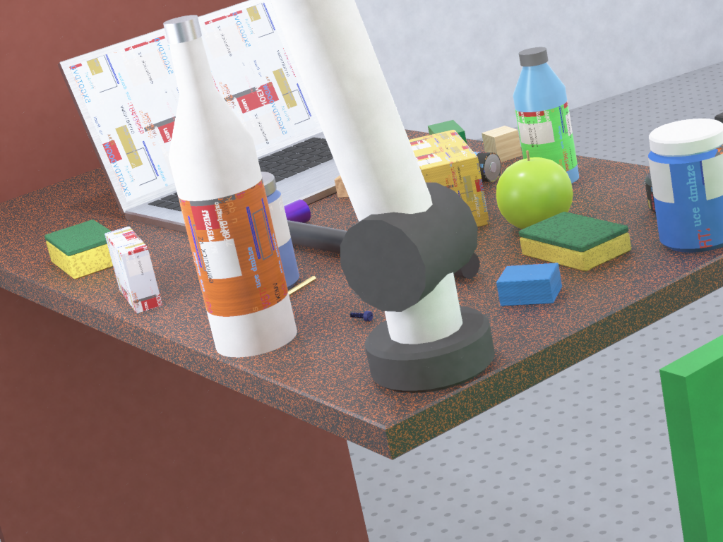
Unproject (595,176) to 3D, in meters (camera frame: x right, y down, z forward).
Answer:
(0.254, -0.102, 1.665)

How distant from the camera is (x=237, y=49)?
78.21 inches

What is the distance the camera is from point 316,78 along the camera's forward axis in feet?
3.884

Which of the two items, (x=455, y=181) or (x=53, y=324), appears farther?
(x=53, y=324)

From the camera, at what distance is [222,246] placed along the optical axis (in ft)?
4.395

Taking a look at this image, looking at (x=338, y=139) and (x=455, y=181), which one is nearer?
(x=338, y=139)

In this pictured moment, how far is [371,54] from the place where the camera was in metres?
1.191

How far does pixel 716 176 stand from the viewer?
53.92 inches

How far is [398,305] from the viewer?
3.974 feet

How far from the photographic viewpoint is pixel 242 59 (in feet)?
6.522

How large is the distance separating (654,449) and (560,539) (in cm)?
32.7

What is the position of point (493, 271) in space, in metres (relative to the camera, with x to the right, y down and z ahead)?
(0.125, 0.000, 1.455)

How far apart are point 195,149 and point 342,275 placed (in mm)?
269

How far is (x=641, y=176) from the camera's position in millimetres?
1637

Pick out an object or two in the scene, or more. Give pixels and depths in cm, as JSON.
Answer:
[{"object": "sponge", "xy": [80, 249], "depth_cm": 167.8}, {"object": "jar", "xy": [688, 183], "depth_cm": 137.0}]

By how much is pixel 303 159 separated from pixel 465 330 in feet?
2.365

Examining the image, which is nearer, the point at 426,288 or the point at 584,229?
the point at 426,288

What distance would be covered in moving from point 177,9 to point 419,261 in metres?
1.098
